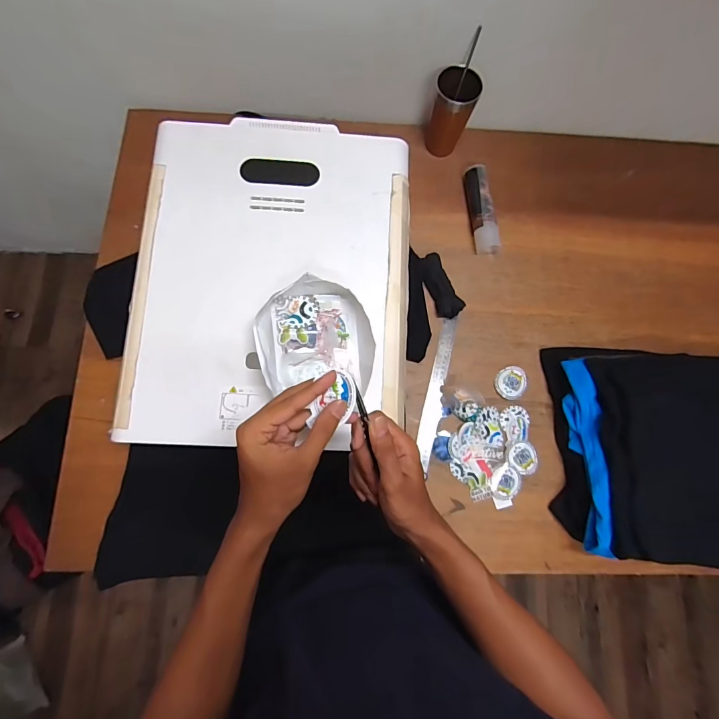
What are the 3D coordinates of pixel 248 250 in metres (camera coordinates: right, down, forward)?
(-0.168, -0.164, 0.587)

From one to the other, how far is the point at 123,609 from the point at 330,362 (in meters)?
1.364

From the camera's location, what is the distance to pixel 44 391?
153.1 centimetres

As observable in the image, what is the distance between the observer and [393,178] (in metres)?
0.620

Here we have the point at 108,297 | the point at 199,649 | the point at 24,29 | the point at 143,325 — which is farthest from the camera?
the point at 24,29

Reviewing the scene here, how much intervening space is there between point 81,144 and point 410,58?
5.372 ft

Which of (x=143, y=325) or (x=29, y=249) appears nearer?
(x=143, y=325)

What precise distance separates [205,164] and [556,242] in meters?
0.679

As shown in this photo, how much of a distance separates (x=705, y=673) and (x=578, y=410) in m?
1.487

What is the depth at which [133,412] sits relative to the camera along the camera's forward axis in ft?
1.761

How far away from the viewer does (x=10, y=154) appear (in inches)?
59.17

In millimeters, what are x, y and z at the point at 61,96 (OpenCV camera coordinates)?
(-1203, -1060, 1566)

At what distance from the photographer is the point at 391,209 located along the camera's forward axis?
2.001 ft

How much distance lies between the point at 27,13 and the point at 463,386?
2.044 metres

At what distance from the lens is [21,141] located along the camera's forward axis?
4.879 feet

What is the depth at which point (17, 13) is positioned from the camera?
1.394 metres

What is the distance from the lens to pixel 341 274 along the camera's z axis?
1.939 ft

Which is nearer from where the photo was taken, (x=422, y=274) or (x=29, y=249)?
(x=422, y=274)

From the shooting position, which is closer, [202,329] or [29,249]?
[202,329]

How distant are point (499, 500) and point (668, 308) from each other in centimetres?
52.4

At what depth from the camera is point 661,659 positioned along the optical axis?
137.9 centimetres

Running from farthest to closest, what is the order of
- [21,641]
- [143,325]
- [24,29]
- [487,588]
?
1. [24,29]
2. [21,641]
3. [143,325]
4. [487,588]

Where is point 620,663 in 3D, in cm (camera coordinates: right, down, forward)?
(92.7, 108.2, 138.1)
